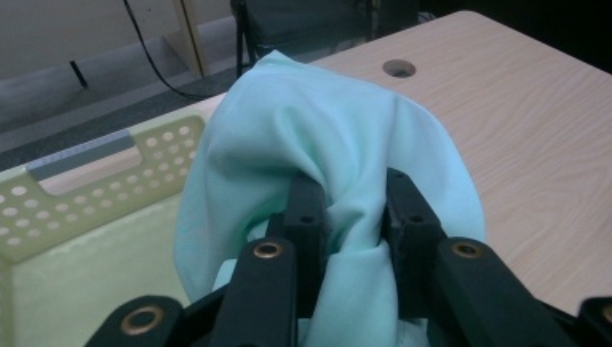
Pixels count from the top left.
I want to know how far the basket seen at x=96, y=192 is from the camera. Use cm. Roughly is fine.
I'd say 32 cm.
I want to know how far point x=603, y=133 is from the camera. Use cm. Roughly is fine.
I'd say 41 cm.
I want to know how far point x=301, y=243 is from the camera. Use cm. Roughly is fine.
I'd say 8 cm.
